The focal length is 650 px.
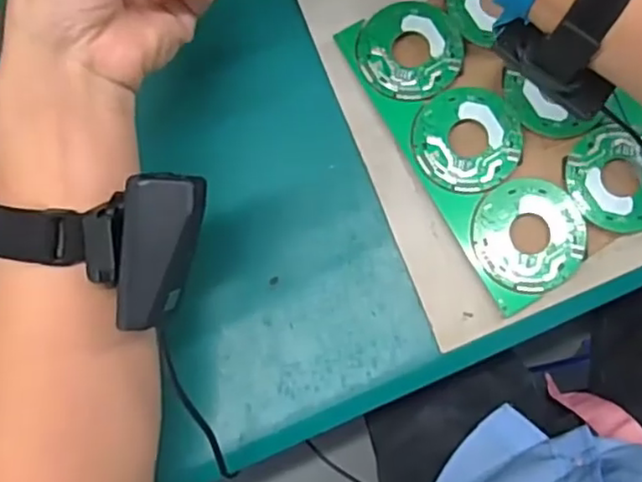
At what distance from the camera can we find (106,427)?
1.112 feet

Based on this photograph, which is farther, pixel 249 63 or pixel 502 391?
pixel 502 391

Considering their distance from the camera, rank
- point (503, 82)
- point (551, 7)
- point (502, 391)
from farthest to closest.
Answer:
1. point (502, 391)
2. point (503, 82)
3. point (551, 7)

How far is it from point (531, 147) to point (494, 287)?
0.094m

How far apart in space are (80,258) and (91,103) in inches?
2.86

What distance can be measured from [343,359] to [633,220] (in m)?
0.198

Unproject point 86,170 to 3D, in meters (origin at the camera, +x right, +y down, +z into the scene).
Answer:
(-0.108, -0.035, 0.331)

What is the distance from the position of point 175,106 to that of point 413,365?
0.223m

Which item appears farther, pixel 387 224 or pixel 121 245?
pixel 387 224

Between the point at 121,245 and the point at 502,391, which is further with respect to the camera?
the point at 502,391

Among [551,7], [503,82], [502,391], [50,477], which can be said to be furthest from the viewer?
[502,391]

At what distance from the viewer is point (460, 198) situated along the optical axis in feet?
1.297

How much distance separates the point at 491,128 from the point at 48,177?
0.246 m

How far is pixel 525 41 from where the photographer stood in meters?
0.325

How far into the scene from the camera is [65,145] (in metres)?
0.325

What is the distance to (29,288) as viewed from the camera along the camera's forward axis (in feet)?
1.083

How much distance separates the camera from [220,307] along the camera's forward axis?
0.419 metres

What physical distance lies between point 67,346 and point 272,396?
12.5cm

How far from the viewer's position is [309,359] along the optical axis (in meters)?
0.411

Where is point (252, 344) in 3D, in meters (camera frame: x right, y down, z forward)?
(-0.038, 0.061, 0.415)

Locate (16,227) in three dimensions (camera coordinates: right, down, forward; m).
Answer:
(-0.132, -0.008, 0.318)

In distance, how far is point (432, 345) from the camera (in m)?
0.399

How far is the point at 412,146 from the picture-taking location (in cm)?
40.5
